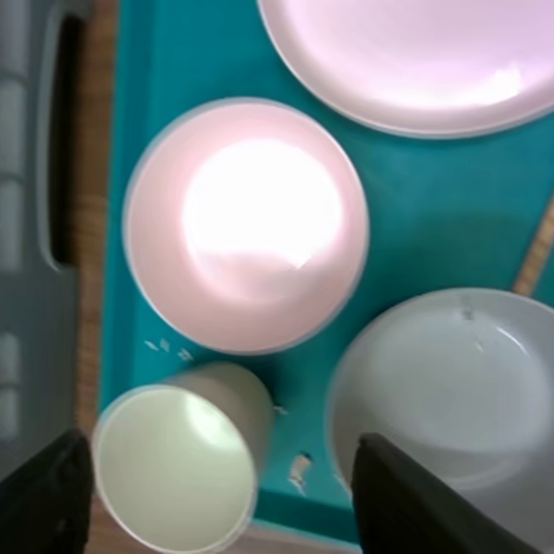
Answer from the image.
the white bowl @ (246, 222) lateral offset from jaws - 13 mm right.
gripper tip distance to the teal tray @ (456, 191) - 208 mm.
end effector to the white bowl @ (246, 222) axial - 193 mm.
